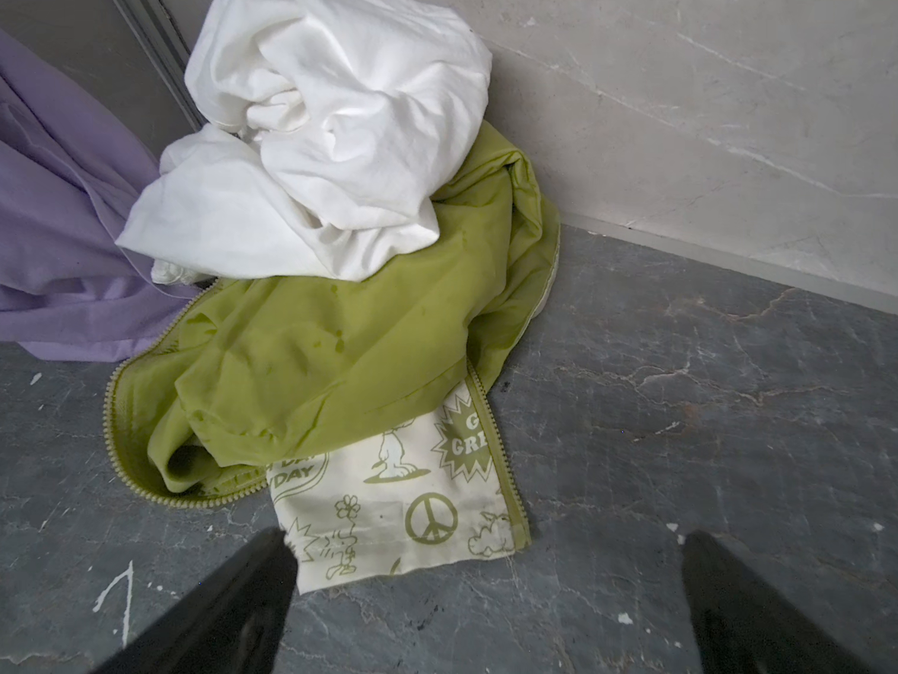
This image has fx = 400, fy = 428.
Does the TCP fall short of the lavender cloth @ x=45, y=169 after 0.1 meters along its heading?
yes
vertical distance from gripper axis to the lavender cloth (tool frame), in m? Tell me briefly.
Target offset 0.055 meters up.
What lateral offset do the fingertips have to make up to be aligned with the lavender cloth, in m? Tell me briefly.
From here, 0.266 meters to the left.
